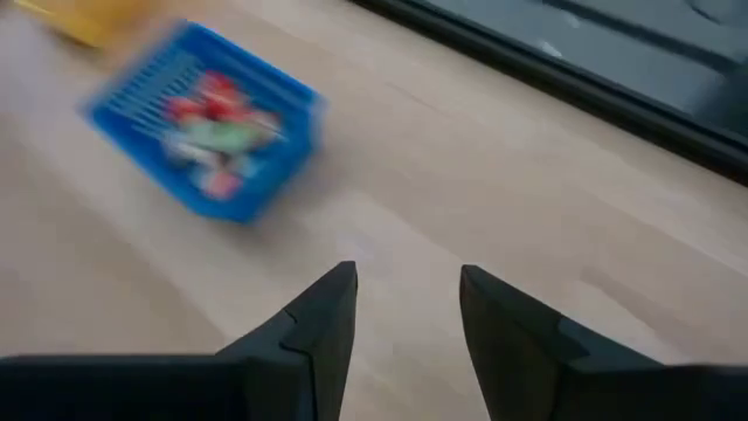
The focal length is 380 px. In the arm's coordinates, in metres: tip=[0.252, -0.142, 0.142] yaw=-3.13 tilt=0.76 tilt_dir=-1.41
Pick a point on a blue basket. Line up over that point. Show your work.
Blue basket: pixel (125, 109)
Where the gripper would land: (425, 327)
Gap right in the image: about -0.228 m
Gap up in the image: about 0.166 m
Image right, in the arm's axes = (cos(yaw), sin(yaw)) = (cos(-3.13), sin(-3.13)) = (-1.000, -0.012)
Image up, in the arm's axes = (-sin(yaw), cos(yaw)) = (0.012, -1.000)
Move = gap right * image right + gap up * image up = -0.228 * (-1.000, -0.012) + 0.166 * (0.012, -1.000) = (0.230, -0.163) m
Goal = tip + move = (0.252, -0.142) + (0.230, -0.163) = (0.482, -0.305) m
Length of the move = sqrt(0.230^2 + (-0.163)^2) = 0.282 m
Lined up already (within 0.02 m)? 0.282 >= 0.02, so no
